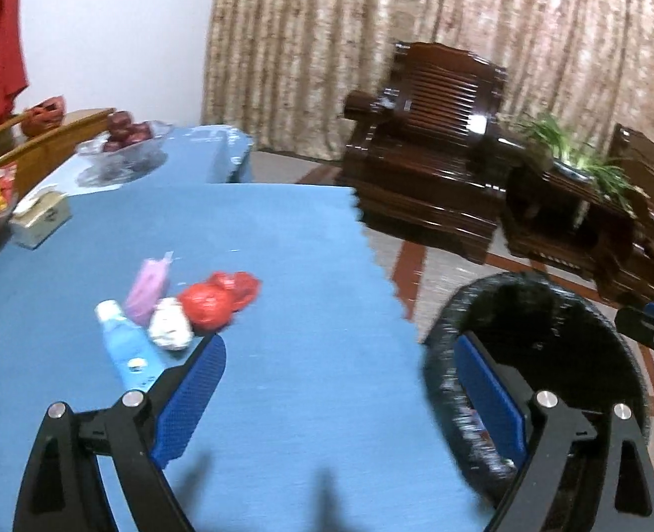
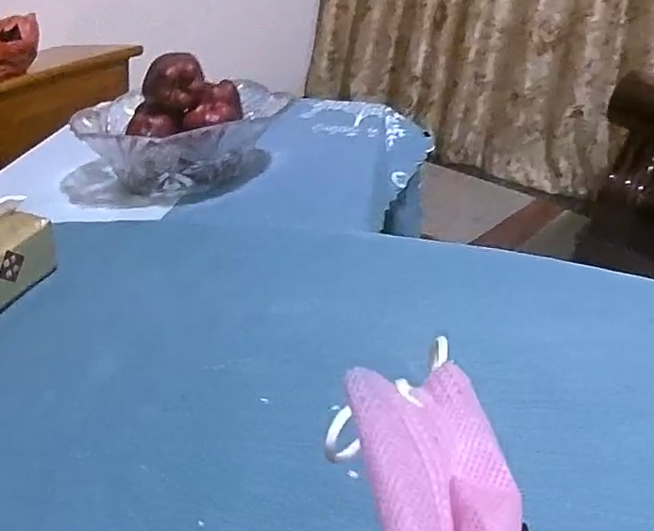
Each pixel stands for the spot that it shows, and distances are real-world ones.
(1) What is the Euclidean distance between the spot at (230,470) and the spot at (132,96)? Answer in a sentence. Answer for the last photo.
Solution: Measured point to point, the spot at (230,470) and the spot at (132,96) are 59.2 cm apart.
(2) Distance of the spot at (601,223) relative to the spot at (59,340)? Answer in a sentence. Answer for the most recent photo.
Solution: Going straight from the spot at (59,340) to the spot at (601,223) covers 119.0 cm.
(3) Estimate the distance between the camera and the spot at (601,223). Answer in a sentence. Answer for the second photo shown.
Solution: The spot at (601,223) appears at a camera distance of 124.6 cm.
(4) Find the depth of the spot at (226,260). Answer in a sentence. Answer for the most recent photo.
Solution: The camera is separated from the spot at (226,260) by 49.8 cm.
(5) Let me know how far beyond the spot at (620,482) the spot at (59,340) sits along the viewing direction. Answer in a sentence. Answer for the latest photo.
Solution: The distance from the camera to the spot at (59,340) exceeds that to the spot at (620,482) by 12.3 cm.
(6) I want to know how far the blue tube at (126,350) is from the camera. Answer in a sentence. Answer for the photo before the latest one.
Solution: The distance from the camera to the blue tube at (126,350) is 25.9 cm.
